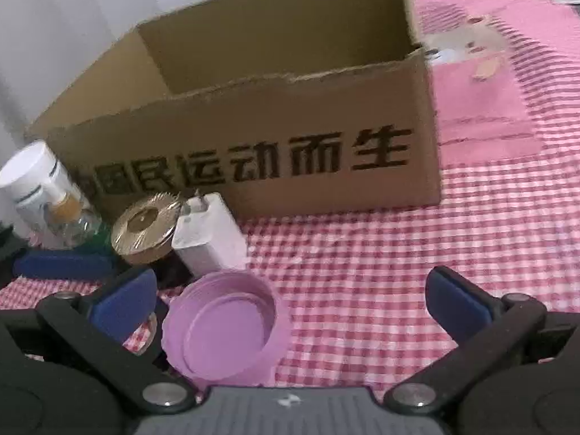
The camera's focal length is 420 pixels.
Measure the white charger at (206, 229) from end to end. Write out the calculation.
Physical size ≈ 4.7 cm
Opposite edges: (201, 196), (213, 271)
Apparent size = √((213 - 201)² + (271 - 196)²) = 76 px
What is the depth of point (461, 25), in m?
0.42
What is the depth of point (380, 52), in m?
0.41
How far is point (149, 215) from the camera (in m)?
0.27
